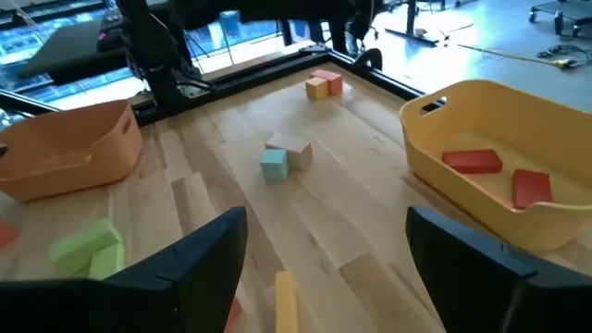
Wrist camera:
The left/right displacement of the yellow tray seen at <492, 117> relative to the tool tip is 235 millimetres right.
Counting only the direction the gripper points, the teal cube seen at <274, 160> is ahead of the jaw tips by 276 millimetres.
Taken left-right from the claw, the tan block seen at <297, 146> is located 17 millimetres left.
The tan block seen at <297, 146> sits 410 millimetres from the camera.
The distance from the camera to the yellow tray seen at <492, 117> is 385 millimetres.
The lateral offset of the teal cube seen at <274, 160> from the gripper fingertips is 47 millimetres left.
